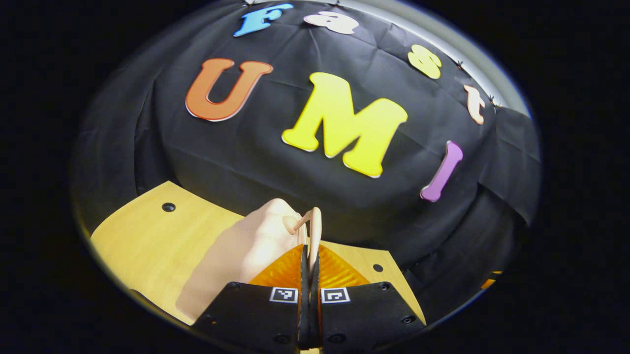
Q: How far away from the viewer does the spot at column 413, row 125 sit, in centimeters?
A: 41.8 cm.
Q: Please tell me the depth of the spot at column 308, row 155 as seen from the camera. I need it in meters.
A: 0.432 m.
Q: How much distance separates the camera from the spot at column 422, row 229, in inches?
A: 23.3 in.
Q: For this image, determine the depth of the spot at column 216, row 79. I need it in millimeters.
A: 324 mm.
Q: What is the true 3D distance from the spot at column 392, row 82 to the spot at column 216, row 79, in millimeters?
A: 569 mm.
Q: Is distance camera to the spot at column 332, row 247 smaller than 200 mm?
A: Nope.
